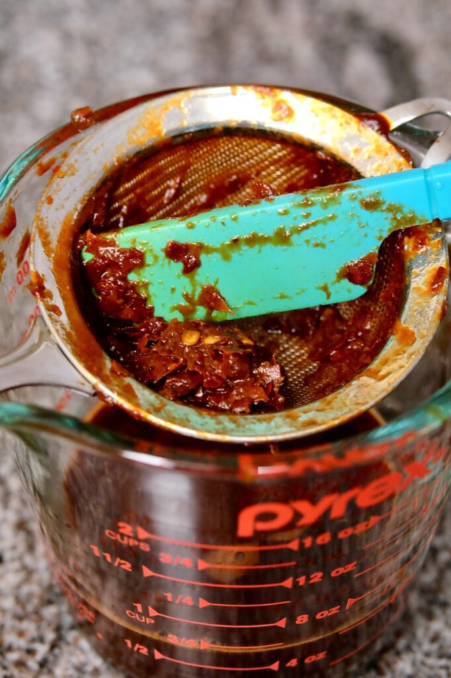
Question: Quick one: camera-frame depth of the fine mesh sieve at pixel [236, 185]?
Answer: around 12.2 inches

